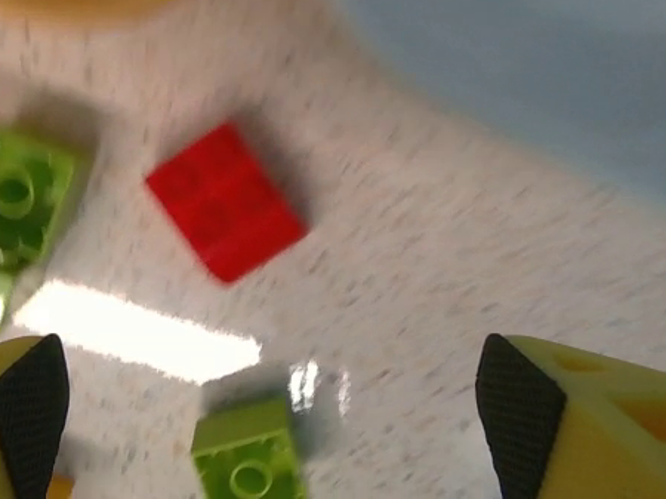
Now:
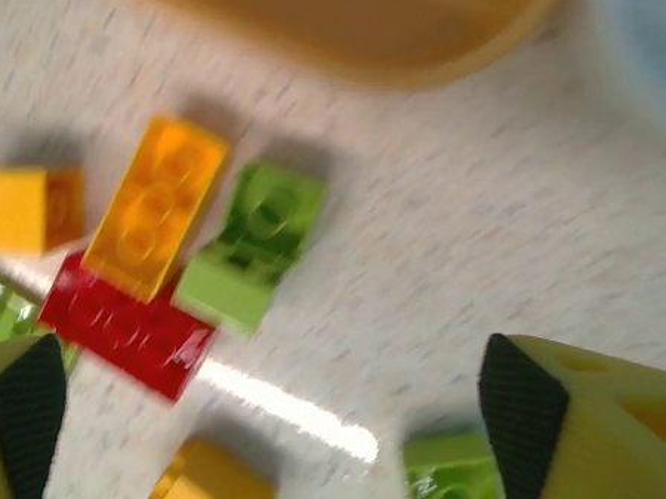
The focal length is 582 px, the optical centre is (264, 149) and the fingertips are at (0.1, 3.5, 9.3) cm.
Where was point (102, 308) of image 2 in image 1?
out of view
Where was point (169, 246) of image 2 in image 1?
out of view
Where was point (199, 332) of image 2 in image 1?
out of view
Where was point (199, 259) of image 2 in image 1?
out of view
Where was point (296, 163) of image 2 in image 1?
[52, 119]
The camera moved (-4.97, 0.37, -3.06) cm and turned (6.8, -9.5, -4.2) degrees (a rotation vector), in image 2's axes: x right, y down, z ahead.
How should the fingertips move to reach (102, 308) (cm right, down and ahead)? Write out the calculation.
Same point in image 1: out of view, so can't triangulate
Depth by eye ≈ 22.1 cm
Right of the camera = (x − centre x) × depth ÷ focal length = (102 − 264) × 22.1 ÷ 582 = -6.2 cm
Down from the camera = (y − centre y) × depth ÷ focal length = (308 − 149) × 22.1 ÷ 582 = 6.0 cm
Offset = (right, down, depth) − fingertips = (-6.2, 6.0, 22.1) − (0.1, 3.5, 9.3) = (-6.3, 2.5, 12.8) cm
Is that point where the fingertips would close? no
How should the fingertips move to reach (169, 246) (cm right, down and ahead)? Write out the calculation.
Same point in image 1: out of view, so can't triangulate
Depth by eye ≈ 21.9 cm
Right of the camera = (x − centre x) × depth ÷ focal length = (169 − 264) × 21.9 ÷ 582 = -3.6 cm
Down from the camera = (y − centre y) × depth ÷ focal length = (246 − 149) × 21.9 ÷ 582 = 3.6 cm
Offset = (right, down, depth) − fingertips = (-3.6, 3.6, 21.9) − (0.1, 3.5, 9.3) = (-3.7, 0.1, 12.6) cm
Is that point where the fingertips would close? no
